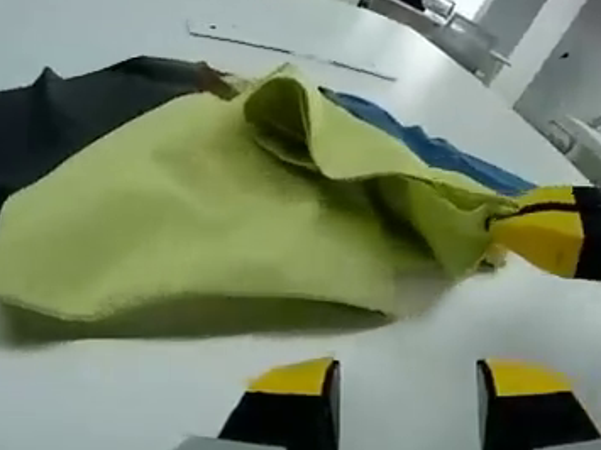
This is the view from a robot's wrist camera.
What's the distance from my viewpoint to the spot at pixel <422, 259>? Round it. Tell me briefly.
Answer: From the viewpoint of this photo, the spot at pixel <422, 259> is 19 centimetres away.
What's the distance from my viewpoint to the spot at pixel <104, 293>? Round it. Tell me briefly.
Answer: From the viewpoint of this photo, the spot at pixel <104, 293> is 12 centimetres away.
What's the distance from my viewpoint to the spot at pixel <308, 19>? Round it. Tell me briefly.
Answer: From the viewpoint of this photo, the spot at pixel <308, 19> is 55 centimetres away.
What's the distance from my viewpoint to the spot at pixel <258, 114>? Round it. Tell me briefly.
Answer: From the viewpoint of this photo, the spot at pixel <258, 114> is 21 centimetres away.
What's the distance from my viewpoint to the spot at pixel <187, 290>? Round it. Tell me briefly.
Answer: From the viewpoint of this photo, the spot at pixel <187, 290> is 14 centimetres away.
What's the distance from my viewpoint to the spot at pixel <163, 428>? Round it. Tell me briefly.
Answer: From the viewpoint of this photo, the spot at pixel <163, 428> is 10 centimetres away.
